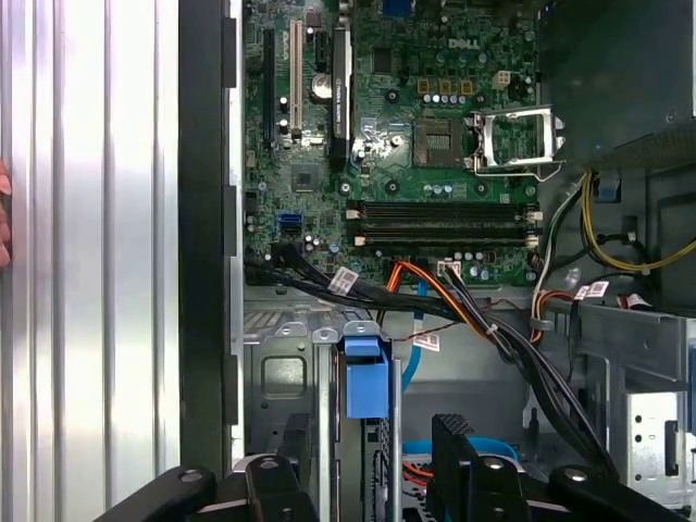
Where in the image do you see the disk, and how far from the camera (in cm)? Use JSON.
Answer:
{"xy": [368, 384], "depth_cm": 21.1}

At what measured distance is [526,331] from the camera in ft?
1.205

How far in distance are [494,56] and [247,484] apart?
37.6cm

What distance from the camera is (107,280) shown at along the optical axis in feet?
1.162

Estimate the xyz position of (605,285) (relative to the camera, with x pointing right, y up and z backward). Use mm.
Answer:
(175, -13, -288)

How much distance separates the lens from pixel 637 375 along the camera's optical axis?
25.5cm

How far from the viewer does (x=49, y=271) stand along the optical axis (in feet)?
1.150

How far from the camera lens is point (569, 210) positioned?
1.174 ft

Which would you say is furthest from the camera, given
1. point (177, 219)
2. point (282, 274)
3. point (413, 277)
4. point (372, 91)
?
point (372, 91)

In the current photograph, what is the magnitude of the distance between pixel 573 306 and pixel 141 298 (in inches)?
13.14

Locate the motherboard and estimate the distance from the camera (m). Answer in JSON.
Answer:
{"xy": [435, 163], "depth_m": 0.355}

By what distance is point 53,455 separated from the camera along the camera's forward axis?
349 millimetres

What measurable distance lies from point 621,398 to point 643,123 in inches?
6.45

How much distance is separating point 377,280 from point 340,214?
6.1cm

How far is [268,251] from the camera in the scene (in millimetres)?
341

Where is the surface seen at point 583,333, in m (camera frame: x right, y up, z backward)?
(0.171, -0.048, -0.308)

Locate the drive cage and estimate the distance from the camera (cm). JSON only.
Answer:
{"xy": [286, 374], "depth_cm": 36.0}

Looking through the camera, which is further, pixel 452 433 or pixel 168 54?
pixel 168 54

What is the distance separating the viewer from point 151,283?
356mm

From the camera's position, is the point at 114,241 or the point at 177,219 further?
the point at 114,241
